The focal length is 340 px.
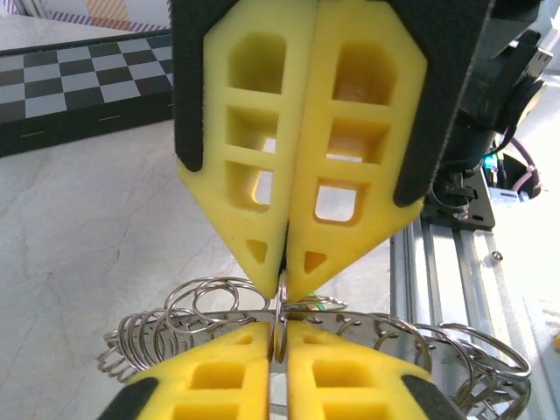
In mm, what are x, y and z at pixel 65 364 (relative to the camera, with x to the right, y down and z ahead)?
(-146, 107, 237)

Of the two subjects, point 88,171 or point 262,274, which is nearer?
point 262,274

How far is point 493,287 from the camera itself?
0.293 m

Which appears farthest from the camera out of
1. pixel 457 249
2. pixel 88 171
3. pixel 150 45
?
pixel 150 45

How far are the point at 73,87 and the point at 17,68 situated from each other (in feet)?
0.309

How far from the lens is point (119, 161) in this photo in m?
0.380

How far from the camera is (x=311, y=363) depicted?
6.9cm

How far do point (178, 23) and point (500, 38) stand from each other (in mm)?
298

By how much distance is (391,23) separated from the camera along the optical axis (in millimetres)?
54

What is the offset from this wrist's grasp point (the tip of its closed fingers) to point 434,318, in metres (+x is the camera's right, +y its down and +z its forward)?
(0.126, 0.050, 0.180)

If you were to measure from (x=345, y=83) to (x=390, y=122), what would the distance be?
1.3 cm

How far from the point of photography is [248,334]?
82 mm

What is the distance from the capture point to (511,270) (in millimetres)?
306

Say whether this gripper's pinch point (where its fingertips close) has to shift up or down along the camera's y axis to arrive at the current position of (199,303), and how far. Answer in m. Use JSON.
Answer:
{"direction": "down", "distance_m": 0.038}

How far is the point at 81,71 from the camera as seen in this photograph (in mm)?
430

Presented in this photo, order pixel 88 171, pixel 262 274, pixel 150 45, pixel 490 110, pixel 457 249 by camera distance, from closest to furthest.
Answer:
pixel 262 274
pixel 490 110
pixel 457 249
pixel 88 171
pixel 150 45

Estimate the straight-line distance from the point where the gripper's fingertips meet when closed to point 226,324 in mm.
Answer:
28

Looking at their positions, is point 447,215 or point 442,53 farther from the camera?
point 447,215

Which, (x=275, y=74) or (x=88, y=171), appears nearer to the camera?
(x=275, y=74)

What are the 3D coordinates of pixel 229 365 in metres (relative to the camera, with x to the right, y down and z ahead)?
(-0.009, 0.032, 0.071)

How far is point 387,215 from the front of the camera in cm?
6.7

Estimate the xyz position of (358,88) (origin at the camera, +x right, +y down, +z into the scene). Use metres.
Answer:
(0.017, -0.024, 0.068)

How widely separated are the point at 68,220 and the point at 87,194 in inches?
1.40

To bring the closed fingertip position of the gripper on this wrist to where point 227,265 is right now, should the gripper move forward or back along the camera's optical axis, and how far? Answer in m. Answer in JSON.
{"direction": "forward", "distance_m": 0.205}

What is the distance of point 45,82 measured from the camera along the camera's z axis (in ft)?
1.337

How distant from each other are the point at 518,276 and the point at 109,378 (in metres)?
0.341

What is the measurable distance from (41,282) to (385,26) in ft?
1.042
